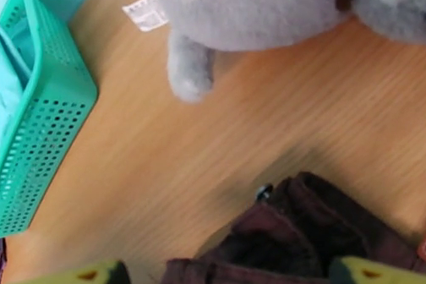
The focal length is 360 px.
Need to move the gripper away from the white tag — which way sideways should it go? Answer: Right
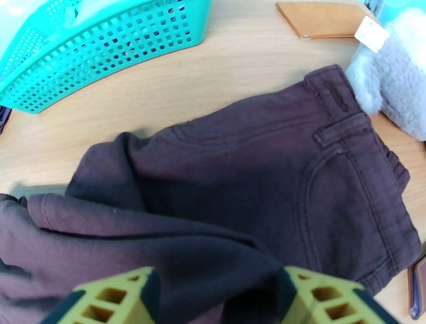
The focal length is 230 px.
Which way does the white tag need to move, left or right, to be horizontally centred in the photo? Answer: Left
